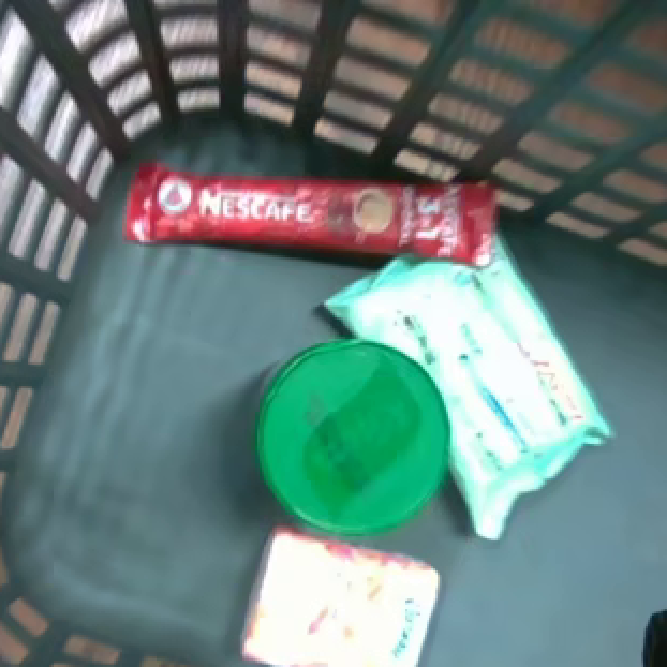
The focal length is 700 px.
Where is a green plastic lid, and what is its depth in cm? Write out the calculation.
Location: (354, 414)
Edge pixels: (352, 342), (352, 532)
Apparent size = 532 - 342 = 190 px
Physical size: about 6.3 cm
Distance from the camera = focal length * physical size / apparent size = 700 * 6.3 / 190 = 23.2 cm
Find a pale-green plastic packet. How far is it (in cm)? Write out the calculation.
Location: (449, 312)
Edge pixels: (403, 257), (549, 477)
Apparent size = sqrt((549 - 403)^2 + (477 - 257)^2) = 264 px
Physical size: about 11.3 cm
Distance from the camera = focal length * physical size / apparent size = 700 * 11.3 / 264 = 30.0 cm
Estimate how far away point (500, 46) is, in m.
0.206
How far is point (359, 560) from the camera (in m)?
0.292
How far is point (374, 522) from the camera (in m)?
0.231
